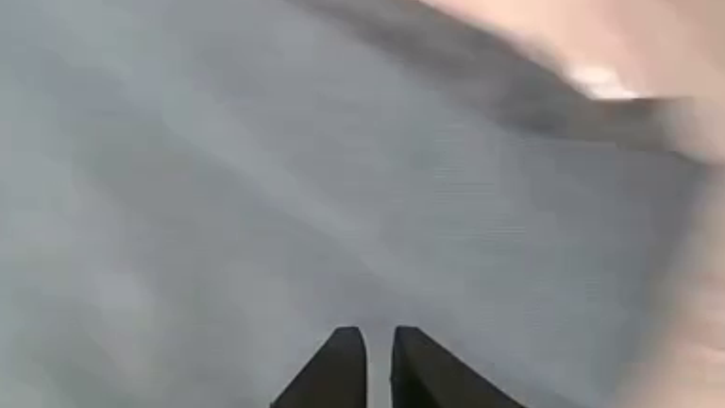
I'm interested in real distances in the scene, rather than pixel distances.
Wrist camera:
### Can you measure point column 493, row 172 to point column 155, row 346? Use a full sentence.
Going straight from point column 493, row 172 to point column 155, row 346 covers 15.7 cm.

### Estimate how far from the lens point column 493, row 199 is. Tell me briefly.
Point column 493, row 199 sits 19.9 cm from the camera.

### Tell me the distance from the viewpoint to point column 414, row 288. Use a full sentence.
In this image, the depth of point column 414, row 288 is roughly 20.5 cm.

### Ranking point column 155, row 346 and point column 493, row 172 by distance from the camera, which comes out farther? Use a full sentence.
Checking point column 155, row 346 against point column 493, row 172, the farther from the camera turns out to be point column 155, row 346.

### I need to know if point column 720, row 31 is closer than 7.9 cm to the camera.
nope

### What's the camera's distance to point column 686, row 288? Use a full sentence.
Measured from the camera, point column 686, row 288 is 17.9 cm away.

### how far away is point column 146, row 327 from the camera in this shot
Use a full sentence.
The distance from the camera to point column 146, row 327 is 25.5 cm.

